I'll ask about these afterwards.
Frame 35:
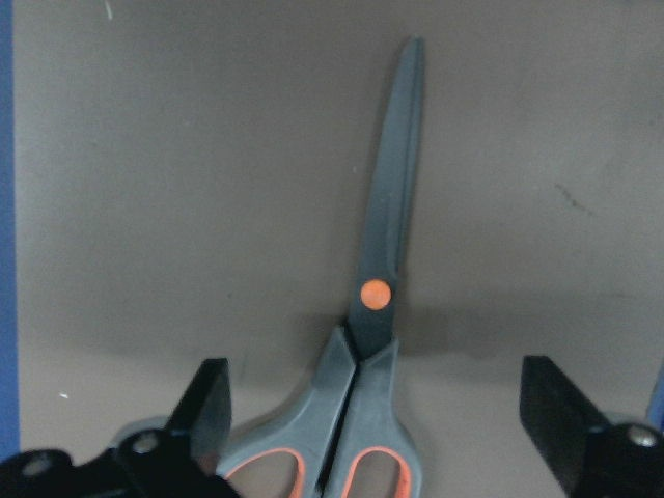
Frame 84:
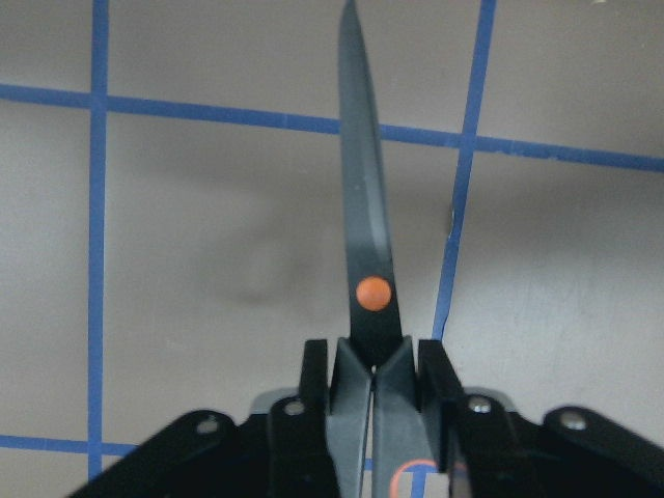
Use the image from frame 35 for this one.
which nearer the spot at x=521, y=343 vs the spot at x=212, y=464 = the spot at x=212, y=464
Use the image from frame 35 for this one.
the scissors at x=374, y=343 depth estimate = 0.164 metres
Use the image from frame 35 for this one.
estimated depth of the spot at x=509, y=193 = 0.159 metres
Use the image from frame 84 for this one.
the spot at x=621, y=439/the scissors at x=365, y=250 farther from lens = the scissors at x=365, y=250
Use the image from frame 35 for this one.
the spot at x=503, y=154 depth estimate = 0.157 metres
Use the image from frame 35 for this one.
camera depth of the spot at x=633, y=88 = 0.152 metres
